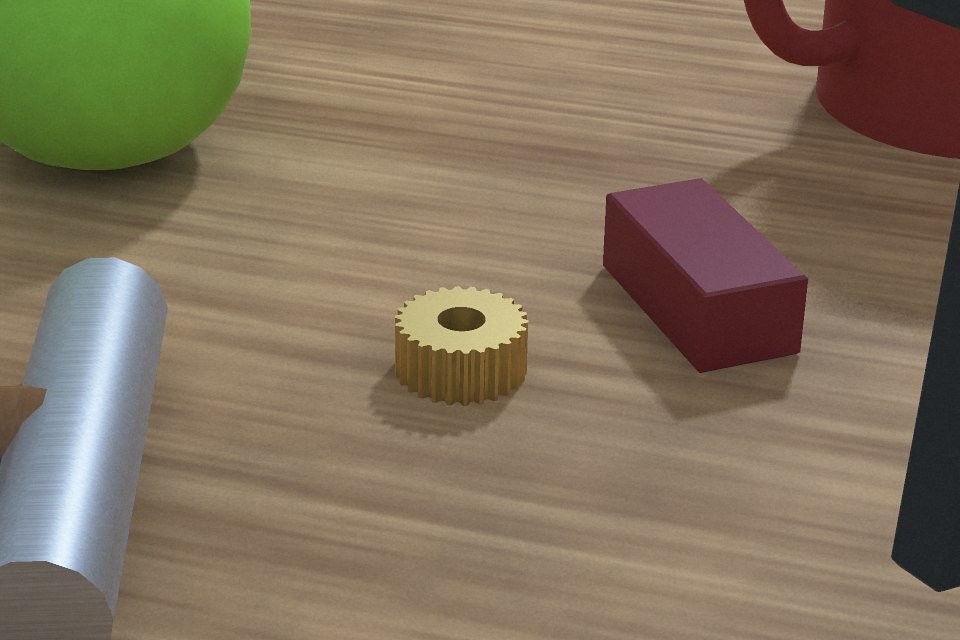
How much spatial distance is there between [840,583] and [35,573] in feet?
0.501

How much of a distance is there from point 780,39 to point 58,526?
26.8 centimetres

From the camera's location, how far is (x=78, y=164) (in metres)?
0.530

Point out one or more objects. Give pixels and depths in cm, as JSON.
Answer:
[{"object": "block", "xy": [704, 274], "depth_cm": 46.1}]

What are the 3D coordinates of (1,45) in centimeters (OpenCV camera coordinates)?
(-11.7, -6.7, 50.5)

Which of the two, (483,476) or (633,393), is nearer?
(483,476)

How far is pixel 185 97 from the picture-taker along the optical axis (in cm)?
52.0

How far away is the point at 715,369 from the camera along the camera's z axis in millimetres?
465

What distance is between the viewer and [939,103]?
557mm

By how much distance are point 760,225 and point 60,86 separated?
17.9 centimetres

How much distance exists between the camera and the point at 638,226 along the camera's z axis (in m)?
0.482

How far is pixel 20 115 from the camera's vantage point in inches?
20.24

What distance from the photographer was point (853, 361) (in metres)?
0.470

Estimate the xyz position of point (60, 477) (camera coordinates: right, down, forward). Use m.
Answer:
(-0.077, 0.029, 0.379)

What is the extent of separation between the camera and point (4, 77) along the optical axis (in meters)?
0.509

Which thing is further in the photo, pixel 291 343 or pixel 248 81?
pixel 248 81

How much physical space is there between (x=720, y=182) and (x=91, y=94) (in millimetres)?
166

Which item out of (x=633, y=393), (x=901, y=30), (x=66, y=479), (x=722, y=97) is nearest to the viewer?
(x=66, y=479)
